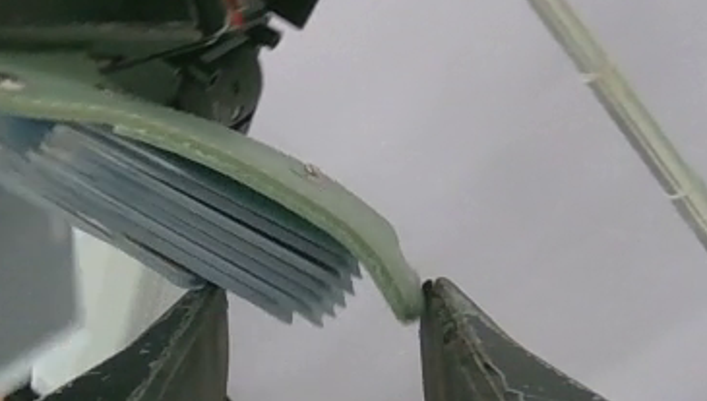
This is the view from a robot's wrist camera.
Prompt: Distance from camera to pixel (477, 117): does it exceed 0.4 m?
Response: Yes

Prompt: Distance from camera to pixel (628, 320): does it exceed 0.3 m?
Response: Yes

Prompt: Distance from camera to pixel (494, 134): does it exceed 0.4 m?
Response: Yes

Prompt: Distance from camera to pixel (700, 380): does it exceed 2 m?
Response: No

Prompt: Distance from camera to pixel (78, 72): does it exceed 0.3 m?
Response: No

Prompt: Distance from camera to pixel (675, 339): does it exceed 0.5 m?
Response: Yes

